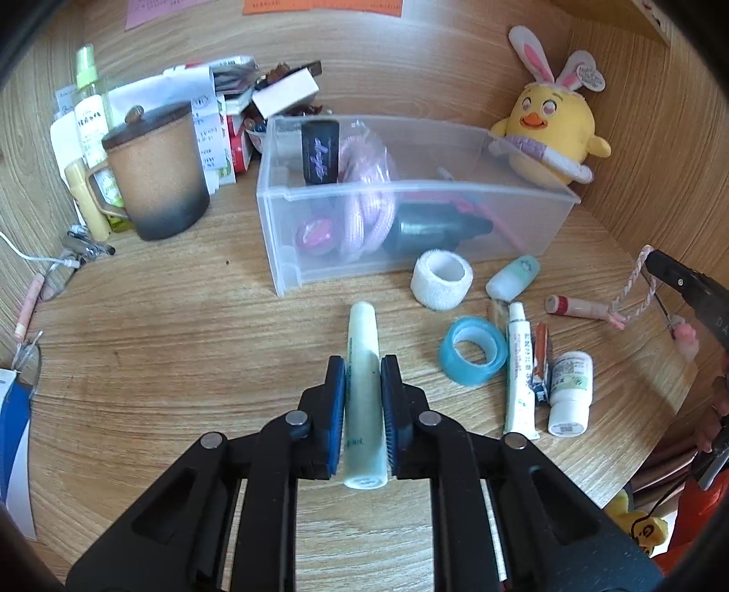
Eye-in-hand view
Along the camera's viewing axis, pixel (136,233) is 9 inches out.
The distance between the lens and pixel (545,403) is 6 inches.
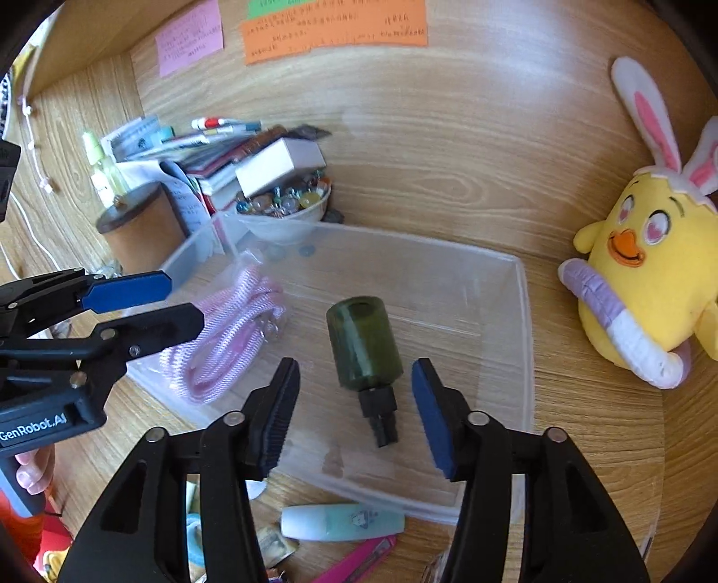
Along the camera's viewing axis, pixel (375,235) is 8 inches out.
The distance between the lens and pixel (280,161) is 9 inches.
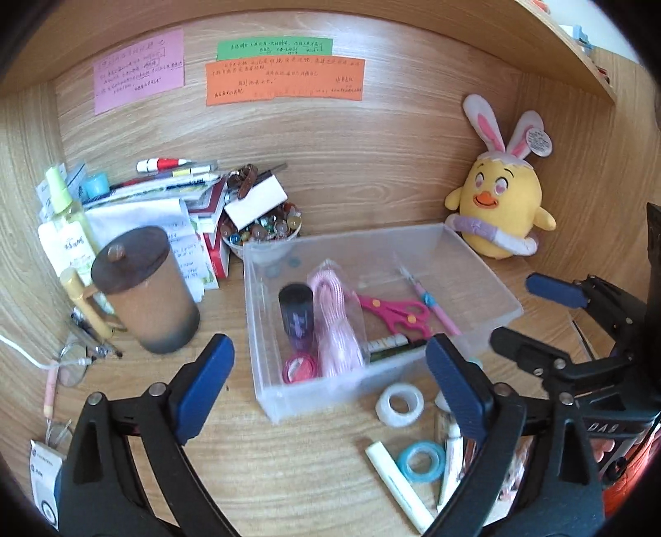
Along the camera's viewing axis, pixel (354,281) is 13 inches out.
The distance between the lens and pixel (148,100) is 8 inches.
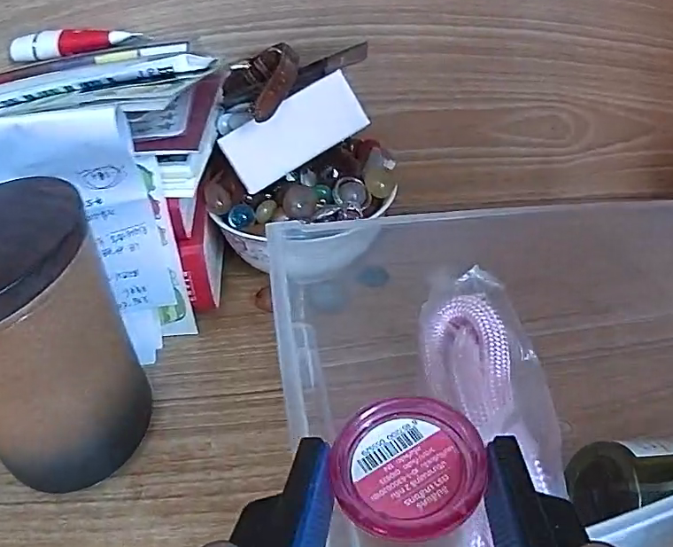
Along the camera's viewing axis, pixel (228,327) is 12 inches out.
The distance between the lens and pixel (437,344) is 8 inches.
